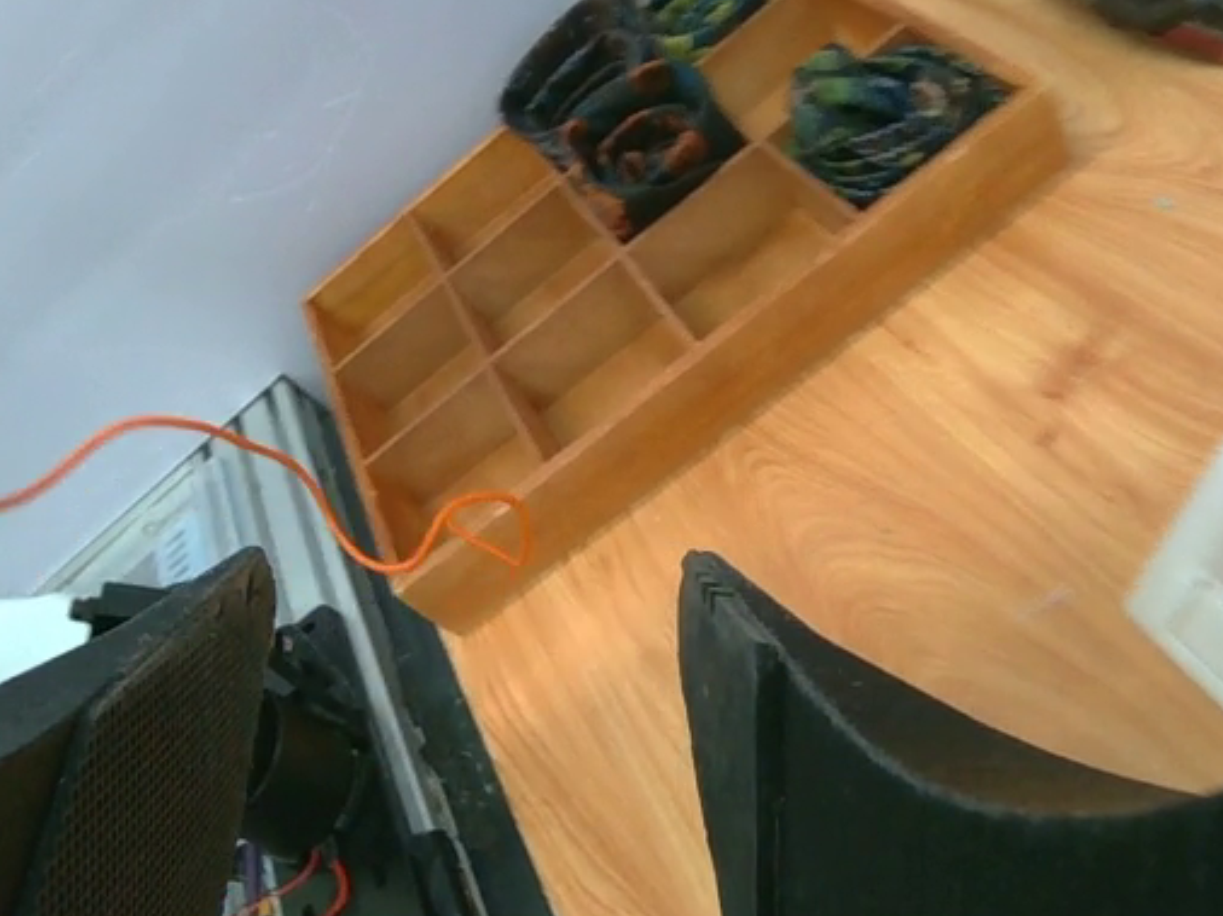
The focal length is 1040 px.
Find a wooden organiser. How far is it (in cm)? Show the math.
Pixel: (547, 354)
Opposite edges: (358, 476), (941, 32)
Span in pixels = √((941 − 358)² + (476 − 32)²) = 733 px
Actual span ≈ 34.0 cm
Depth = focal length × actual span / span in pixels = 1040 × 34.0 / 733 = 48.2 cm
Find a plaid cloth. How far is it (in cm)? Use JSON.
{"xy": [880, 105], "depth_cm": 43.5}
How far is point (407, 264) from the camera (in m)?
0.639
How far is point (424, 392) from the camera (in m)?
0.592
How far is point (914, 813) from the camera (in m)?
0.061
